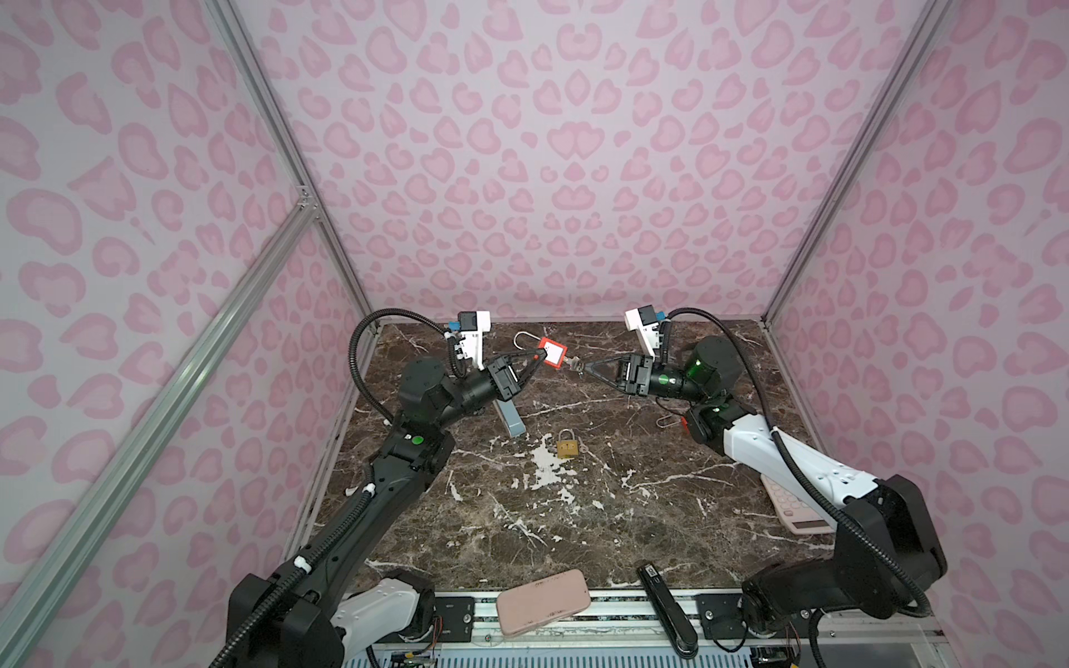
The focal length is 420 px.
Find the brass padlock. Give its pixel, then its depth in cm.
(565, 448), 95.2 cm
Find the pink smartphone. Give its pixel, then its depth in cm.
(533, 605), 74.9 cm
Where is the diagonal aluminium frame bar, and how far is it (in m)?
(127, 452), 0.535 m
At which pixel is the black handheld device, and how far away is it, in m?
(677, 624), 0.702 m
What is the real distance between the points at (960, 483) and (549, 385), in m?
0.806
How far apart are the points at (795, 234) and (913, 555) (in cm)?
84.2
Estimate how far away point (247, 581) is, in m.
0.405
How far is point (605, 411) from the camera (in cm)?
103.0
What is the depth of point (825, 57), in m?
0.776
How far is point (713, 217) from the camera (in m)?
1.022
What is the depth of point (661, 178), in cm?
95.1
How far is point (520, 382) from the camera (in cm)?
63.6
